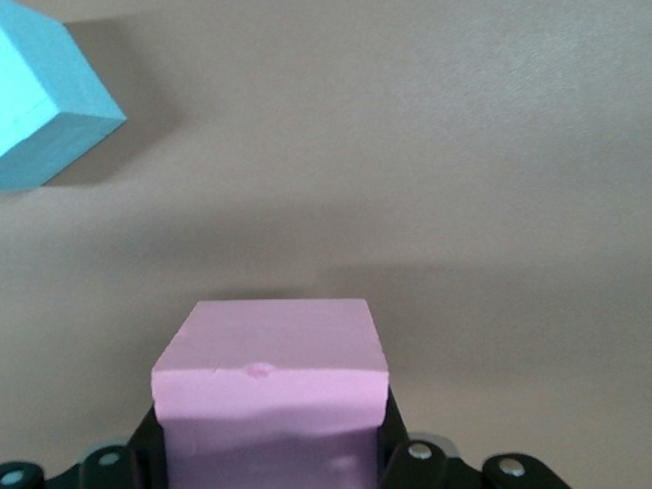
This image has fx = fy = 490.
the pink block near (269, 406) depth value: 125 millimetres.
the point at (622, 396) depth value: 256 millimetres.
the point at (430, 108) depth value: 233 millimetres.
the point at (153, 6) depth value: 229 millimetres.
the point at (604, 406) depth value: 257 millimetres.
the point at (334, 321) depth value: 162 millimetres.
the point at (137, 405) or the point at (402, 10) nearer camera: The point at (402, 10).
